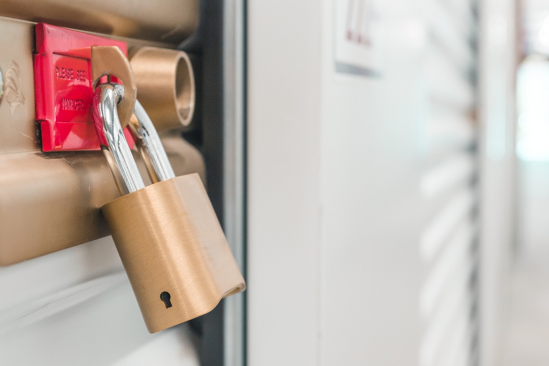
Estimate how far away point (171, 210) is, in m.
0.264
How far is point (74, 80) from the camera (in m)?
0.272
